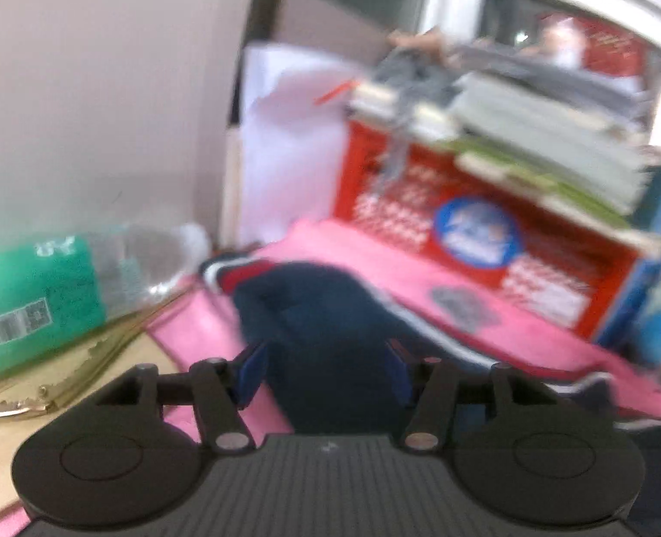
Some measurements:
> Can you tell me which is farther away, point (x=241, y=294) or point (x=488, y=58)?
Point (x=488, y=58)
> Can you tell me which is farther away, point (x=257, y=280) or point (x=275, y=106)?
Point (x=275, y=106)
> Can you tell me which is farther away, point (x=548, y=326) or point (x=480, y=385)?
Point (x=548, y=326)
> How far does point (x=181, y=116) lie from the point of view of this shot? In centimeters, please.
20.1 centimetres
